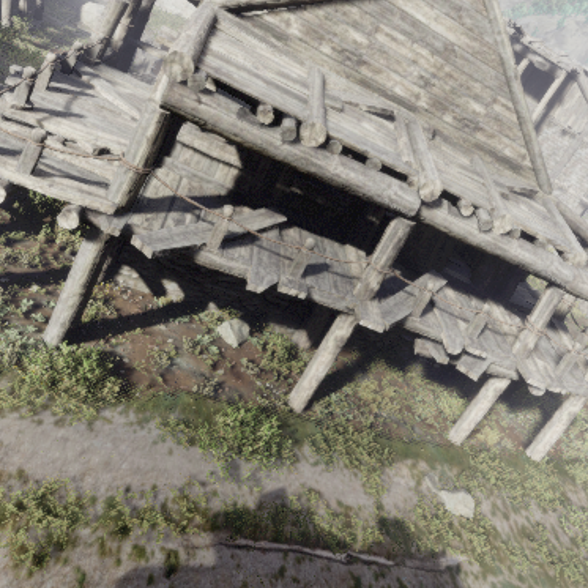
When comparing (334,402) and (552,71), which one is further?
(552,71)

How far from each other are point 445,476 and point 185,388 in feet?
19.1

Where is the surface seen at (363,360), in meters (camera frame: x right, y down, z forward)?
(1.91, 1.71, 13.35)

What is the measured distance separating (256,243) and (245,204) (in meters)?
1.49

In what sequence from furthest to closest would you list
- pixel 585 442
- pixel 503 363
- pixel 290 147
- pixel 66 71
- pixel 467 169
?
pixel 585 442
pixel 66 71
pixel 503 363
pixel 467 169
pixel 290 147

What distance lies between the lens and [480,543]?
9832mm

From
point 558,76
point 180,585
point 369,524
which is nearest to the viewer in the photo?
point 180,585

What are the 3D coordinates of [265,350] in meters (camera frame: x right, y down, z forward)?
(-0.56, 1.27, 12.01)

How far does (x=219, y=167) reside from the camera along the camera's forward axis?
10437 mm

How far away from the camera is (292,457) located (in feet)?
31.6

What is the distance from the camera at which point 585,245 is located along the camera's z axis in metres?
12.9

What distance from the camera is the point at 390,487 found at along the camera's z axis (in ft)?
32.8

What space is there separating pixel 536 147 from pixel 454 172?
2781 millimetres

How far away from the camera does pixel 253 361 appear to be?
1155 centimetres

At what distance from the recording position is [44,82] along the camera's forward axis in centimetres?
1084

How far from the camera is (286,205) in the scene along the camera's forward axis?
430 inches

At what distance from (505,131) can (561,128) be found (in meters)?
22.0

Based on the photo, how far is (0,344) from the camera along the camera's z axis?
9.14 meters

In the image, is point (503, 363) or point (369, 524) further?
point (503, 363)

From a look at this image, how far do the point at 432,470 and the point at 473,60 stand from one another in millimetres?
8769

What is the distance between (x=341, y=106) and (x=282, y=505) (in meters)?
6.98

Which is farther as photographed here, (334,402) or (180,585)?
(334,402)

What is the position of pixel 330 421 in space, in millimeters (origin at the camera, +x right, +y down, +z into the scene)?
(844, 2652, 10840)
